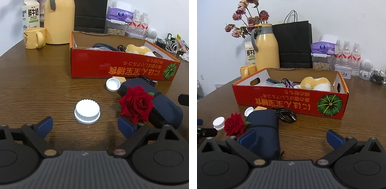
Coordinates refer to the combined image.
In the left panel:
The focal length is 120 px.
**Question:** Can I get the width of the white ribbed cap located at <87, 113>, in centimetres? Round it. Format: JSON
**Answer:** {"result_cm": 4}

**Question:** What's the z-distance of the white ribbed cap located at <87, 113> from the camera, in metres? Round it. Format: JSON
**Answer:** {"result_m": 0.17}

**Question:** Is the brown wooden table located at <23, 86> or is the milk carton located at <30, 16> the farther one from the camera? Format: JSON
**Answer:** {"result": "milk carton"}

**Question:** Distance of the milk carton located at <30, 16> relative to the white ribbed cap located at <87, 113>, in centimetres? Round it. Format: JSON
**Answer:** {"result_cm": 55}

